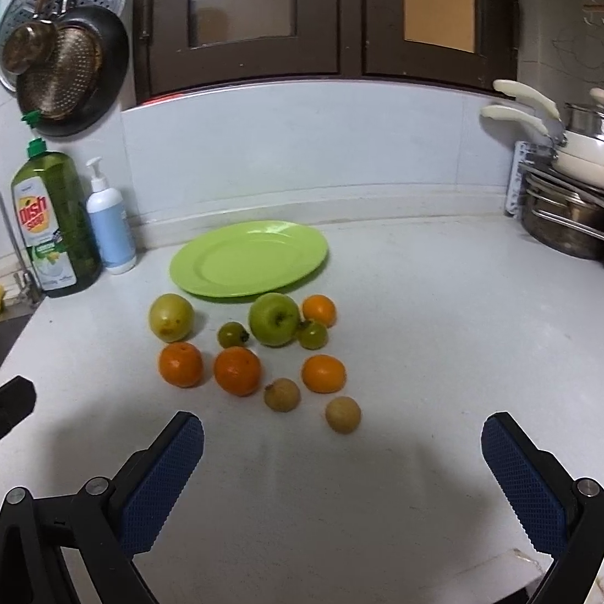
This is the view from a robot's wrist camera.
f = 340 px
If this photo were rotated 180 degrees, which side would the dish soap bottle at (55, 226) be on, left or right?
Right

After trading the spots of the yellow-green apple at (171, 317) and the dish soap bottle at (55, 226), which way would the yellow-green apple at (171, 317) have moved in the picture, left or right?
Left

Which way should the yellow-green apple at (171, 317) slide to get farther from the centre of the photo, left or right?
Left

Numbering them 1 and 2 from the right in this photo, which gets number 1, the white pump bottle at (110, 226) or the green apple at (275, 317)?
The green apple

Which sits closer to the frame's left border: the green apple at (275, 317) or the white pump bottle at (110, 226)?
The white pump bottle

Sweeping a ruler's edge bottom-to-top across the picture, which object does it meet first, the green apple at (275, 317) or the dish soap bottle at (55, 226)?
The green apple

